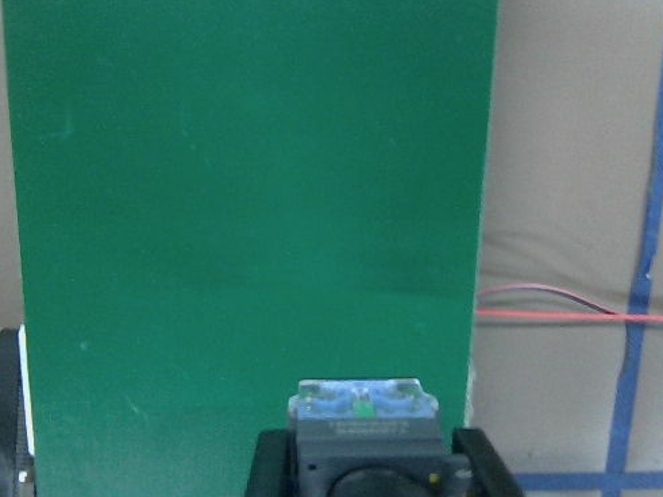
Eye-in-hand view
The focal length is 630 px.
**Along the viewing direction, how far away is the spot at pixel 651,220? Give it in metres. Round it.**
Around 0.32 metres.

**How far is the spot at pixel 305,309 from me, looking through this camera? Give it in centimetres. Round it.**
Around 21 centimetres.

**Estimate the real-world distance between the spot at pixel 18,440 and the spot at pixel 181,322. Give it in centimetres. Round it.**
Around 9 centimetres.

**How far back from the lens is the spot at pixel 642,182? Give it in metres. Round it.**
Around 0.32 metres.

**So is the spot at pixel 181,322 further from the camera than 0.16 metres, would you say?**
Yes.

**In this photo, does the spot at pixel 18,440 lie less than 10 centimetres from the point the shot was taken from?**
No.

